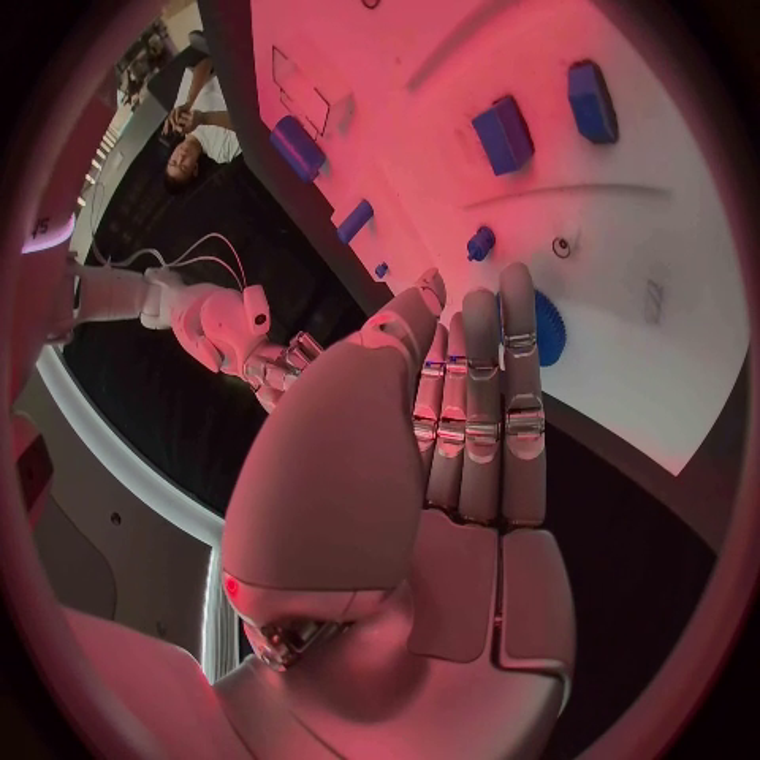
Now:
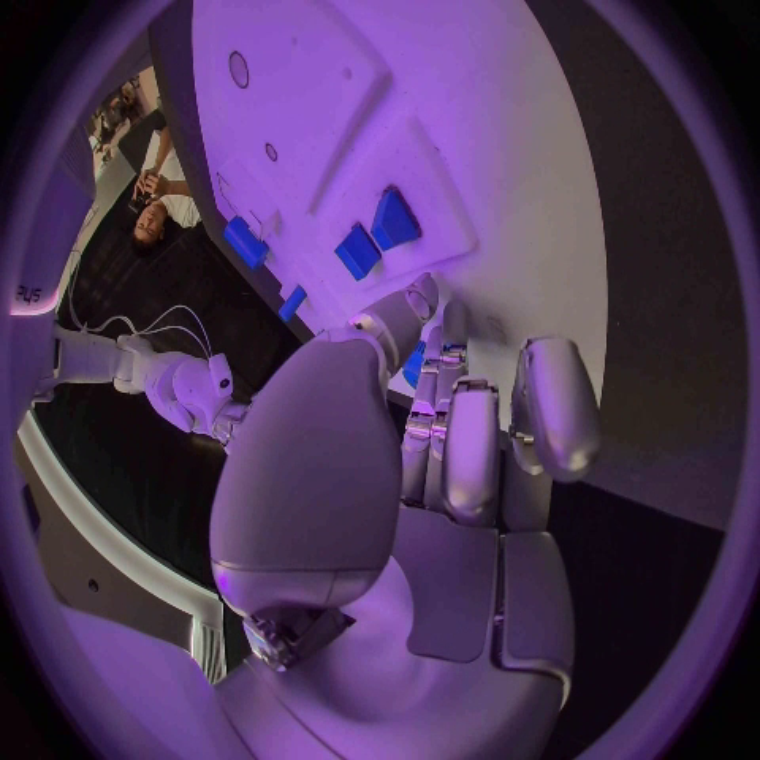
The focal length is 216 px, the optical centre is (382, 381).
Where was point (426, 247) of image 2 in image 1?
[615, 160]
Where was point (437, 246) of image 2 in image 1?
[632, 164]
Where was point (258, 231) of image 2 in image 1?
[321, 122]
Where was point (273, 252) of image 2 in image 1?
[330, 162]
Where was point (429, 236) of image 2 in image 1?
[625, 146]
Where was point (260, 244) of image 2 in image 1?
[316, 149]
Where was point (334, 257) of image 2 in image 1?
[434, 157]
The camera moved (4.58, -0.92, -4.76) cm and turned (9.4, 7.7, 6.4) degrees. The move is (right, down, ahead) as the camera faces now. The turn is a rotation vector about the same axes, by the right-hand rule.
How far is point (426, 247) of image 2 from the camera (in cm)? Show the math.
Same point in image 1: (615, 160)
Lens distortion: too large to triangulate
Depth ~ 9.8 cm
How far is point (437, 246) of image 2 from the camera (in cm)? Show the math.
Same point in image 1: (632, 164)
Lens distortion: too large to triangulate
Depth ~ 9.3 cm
